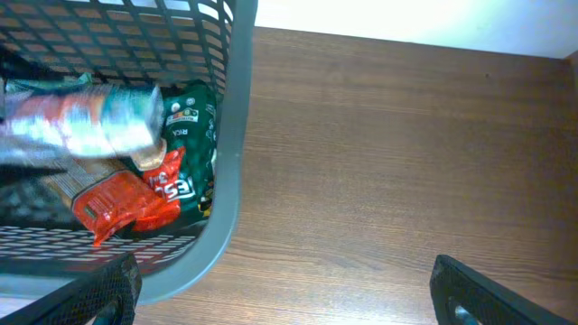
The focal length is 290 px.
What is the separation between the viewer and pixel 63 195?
0.347m

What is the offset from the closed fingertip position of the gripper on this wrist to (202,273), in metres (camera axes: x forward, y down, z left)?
(0.104, 0.041, 0.057)

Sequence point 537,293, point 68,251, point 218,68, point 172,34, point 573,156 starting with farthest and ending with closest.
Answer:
point 573,156
point 537,293
point 218,68
point 172,34
point 68,251

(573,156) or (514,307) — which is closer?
(514,307)

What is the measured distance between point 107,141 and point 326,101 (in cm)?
35.2

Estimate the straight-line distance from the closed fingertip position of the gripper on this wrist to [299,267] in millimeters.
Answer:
390

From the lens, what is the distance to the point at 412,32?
1.798ft

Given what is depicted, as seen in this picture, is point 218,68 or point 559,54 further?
point 559,54

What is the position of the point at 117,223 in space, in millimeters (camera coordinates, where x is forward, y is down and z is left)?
(334, 71, 194)

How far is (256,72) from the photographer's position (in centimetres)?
54.0

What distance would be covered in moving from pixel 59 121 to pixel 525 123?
0.743m

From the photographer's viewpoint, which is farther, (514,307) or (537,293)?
(537,293)

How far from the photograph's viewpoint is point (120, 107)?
1.117 ft

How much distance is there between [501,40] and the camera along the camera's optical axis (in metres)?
0.543

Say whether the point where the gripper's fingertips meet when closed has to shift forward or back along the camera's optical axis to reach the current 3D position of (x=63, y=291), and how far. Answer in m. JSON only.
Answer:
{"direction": "back", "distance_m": 0.027}

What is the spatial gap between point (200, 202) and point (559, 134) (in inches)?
25.61

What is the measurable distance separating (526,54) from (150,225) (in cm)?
74.4

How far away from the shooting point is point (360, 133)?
52.1 cm

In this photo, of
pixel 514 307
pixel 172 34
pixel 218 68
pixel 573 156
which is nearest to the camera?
pixel 514 307

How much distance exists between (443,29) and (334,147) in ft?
0.979

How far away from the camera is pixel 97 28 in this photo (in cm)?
35.6

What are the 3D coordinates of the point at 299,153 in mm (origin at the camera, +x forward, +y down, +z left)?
(506, -14, -22)

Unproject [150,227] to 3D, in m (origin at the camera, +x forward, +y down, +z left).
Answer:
(0.381, 0.085, 0.178)

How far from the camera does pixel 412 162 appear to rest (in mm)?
512

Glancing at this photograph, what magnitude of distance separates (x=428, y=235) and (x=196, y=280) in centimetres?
41.4

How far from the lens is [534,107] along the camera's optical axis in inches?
21.69

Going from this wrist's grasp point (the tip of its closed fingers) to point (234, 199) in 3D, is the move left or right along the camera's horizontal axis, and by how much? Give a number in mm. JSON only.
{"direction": "left", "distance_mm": 37}
